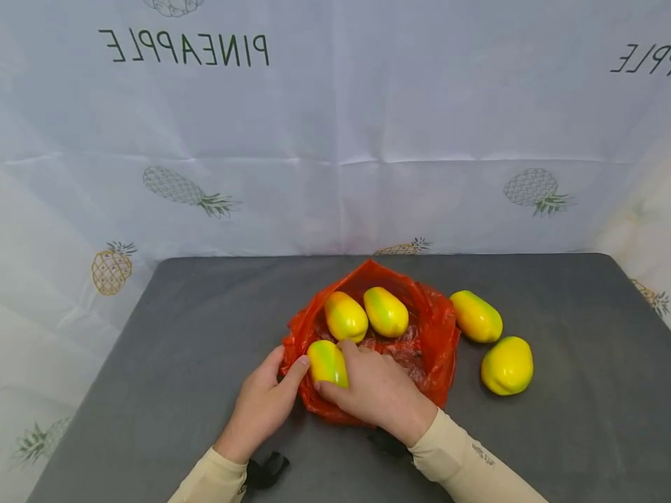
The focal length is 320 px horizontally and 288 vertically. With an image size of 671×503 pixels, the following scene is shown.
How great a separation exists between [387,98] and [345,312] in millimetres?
363

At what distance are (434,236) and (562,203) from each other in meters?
0.25

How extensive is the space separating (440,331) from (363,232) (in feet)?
0.87

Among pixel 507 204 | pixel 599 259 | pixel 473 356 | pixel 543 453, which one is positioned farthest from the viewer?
pixel 599 259

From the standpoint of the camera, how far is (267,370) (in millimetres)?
436

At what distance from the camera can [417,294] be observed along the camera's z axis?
54.6 cm

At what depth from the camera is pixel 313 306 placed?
507 millimetres

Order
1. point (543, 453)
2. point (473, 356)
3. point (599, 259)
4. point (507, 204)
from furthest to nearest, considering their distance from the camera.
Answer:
1. point (599, 259)
2. point (507, 204)
3. point (473, 356)
4. point (543, 453)

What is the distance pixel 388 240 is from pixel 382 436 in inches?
15.85

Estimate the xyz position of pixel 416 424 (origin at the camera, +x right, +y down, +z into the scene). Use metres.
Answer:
(0.087, 0.207, 0.341)

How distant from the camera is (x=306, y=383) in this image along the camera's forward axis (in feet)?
1.53

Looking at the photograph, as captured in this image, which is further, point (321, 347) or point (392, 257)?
point (392, 257)

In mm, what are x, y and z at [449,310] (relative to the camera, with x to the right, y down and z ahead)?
(183, 105, 503)

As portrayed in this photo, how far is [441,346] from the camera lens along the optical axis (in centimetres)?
46.8

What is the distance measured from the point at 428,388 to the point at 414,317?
15.9cm

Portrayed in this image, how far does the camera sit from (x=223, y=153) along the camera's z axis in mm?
504

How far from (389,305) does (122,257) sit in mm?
558

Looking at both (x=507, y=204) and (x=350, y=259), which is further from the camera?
(x=350, y=259)

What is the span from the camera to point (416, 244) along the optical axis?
682 millimetres

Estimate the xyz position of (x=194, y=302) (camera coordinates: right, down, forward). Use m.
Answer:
(-0.270, 0.109, 0.641)

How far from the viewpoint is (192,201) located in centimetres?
58.8

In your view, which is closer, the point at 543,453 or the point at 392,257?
the point at 543,453

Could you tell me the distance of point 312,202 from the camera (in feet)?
1.91
